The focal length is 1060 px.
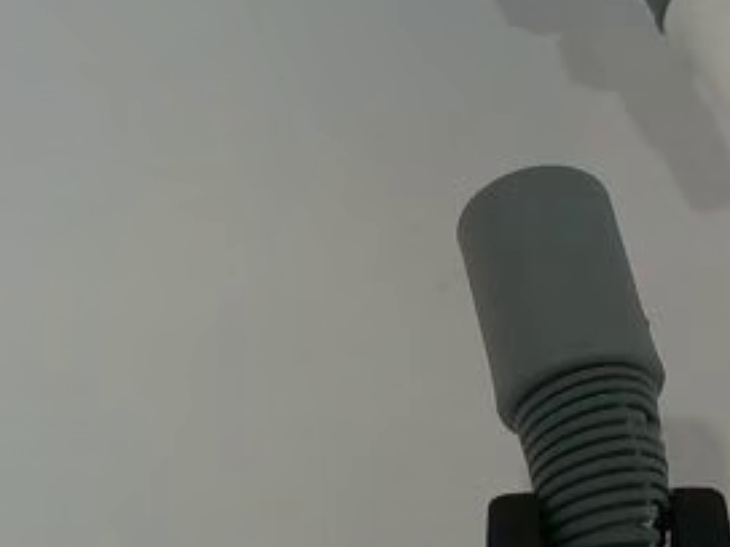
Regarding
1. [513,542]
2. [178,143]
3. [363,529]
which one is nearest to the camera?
[513,542]

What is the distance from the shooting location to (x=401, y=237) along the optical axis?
0.32 meters

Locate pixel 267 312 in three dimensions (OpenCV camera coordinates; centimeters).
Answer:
(-2.6, 1.1, 29.6)

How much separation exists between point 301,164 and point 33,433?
0.11 meters

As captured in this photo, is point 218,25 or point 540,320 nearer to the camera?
point 540,320

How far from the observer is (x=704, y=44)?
22.0 cm

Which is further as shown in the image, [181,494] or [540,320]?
[181,494]

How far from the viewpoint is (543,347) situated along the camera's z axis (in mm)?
171

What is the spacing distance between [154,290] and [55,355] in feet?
0.10

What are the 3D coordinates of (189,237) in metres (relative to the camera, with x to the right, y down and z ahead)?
(-0.047, -0.009, 0.311)

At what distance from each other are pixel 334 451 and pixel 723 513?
4.99 inches

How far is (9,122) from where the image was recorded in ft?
1.09

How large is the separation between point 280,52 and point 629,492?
0.23 metres

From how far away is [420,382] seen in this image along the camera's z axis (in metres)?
0.28

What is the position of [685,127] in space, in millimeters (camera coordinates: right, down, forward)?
(111, -52, 363)

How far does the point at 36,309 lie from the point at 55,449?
44 millimetres

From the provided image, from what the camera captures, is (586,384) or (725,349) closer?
(586,384)

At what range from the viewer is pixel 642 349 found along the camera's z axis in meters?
0.17

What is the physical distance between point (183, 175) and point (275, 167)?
0.03 m

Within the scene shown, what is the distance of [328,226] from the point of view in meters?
0.32

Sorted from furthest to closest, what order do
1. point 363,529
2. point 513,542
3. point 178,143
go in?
1. point 178,143
2. point 363,529
3. point 513,542

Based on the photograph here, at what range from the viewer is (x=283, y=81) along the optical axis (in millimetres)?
350

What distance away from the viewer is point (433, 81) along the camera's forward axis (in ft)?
1.16
